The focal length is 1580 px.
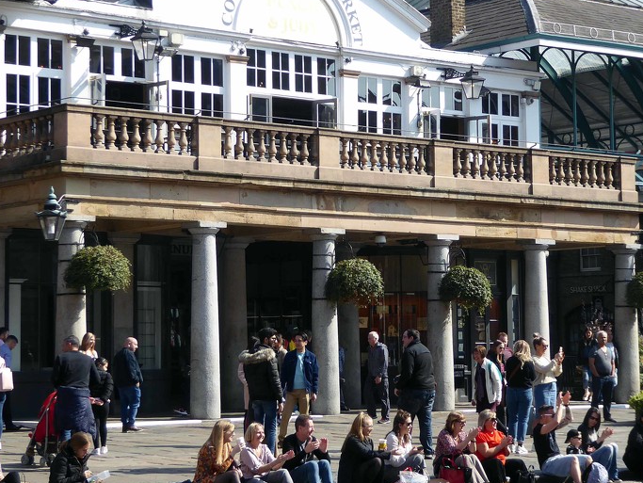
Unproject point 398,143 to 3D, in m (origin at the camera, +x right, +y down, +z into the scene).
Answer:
(1.44, -1.82, 29.40)

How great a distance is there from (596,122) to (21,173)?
23.8 metres

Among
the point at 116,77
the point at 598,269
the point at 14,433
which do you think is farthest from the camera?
the point at 598,269

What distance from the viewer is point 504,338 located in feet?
84.2

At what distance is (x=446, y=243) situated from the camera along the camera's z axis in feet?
97.8

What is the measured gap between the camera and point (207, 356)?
26138 mm

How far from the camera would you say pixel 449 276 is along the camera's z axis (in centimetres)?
2917

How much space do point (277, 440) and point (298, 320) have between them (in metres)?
12.5

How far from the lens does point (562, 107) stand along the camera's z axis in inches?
1738

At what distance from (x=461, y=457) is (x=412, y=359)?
279 centimetres

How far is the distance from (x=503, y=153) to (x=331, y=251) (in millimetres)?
4574

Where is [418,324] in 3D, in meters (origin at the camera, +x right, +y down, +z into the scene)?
(2.07, 1.77, 33.91)

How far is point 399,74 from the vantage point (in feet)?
109

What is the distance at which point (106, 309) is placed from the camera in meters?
29.0

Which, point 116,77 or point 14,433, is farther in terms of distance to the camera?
point 116,77

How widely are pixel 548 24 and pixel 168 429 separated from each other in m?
14.4

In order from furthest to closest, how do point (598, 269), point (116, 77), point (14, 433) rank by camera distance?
point (598, 269) > point (116, 77) > point (14, 433)

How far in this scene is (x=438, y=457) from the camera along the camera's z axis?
1808cm

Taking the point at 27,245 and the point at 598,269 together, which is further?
the point at 598,269

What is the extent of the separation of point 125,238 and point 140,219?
295 cm

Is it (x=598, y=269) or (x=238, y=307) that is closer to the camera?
(x=238, y=307)

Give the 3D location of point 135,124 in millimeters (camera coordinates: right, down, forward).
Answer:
(-3075, -1925, 25987)

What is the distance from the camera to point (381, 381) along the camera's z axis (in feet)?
90.3
